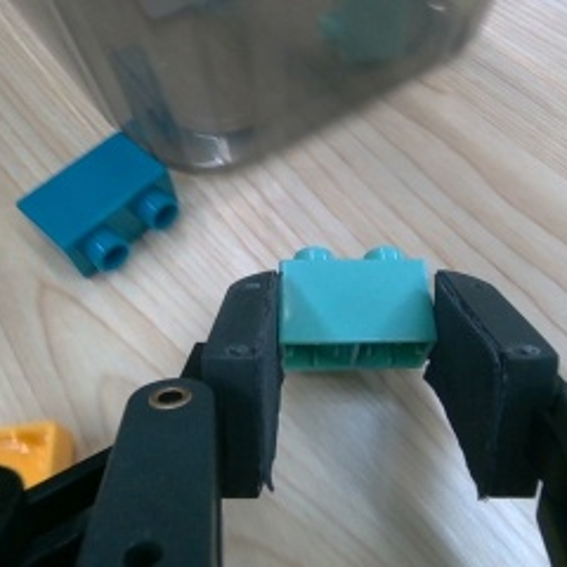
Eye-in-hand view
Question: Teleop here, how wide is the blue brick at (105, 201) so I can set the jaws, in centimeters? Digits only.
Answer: 3.1

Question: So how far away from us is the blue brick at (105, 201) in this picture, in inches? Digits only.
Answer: 4.8

